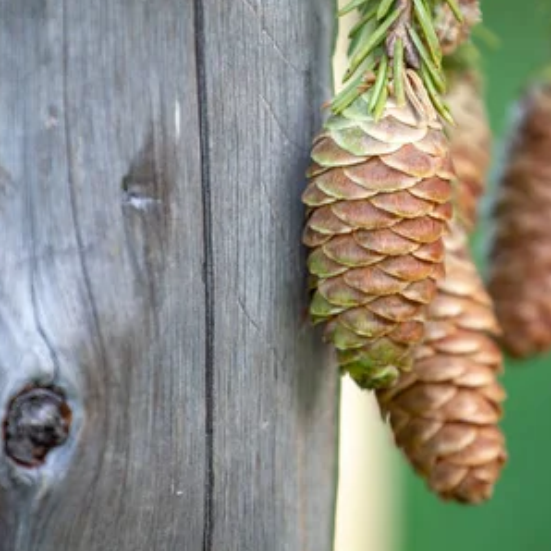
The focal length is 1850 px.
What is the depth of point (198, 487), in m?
0.35
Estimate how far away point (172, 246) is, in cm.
34.6
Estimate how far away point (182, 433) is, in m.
0.35
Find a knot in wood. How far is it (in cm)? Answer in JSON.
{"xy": [36, 424], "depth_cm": 33.6}
